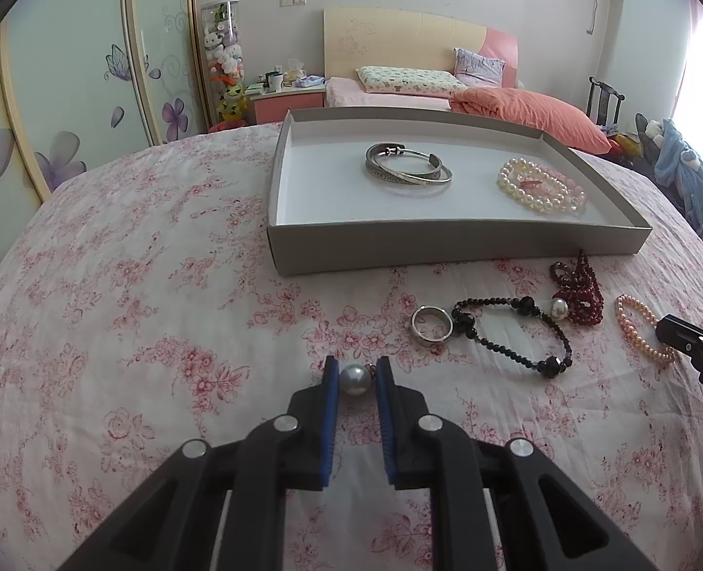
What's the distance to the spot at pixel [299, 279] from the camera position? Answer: about 163 mm
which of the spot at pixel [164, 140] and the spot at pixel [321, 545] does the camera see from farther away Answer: the spot at pixel [164, 140]
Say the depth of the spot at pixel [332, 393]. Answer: about 91 mm
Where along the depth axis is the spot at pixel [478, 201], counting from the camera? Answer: about 218 mm
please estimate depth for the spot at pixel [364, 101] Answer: about 1342 mm
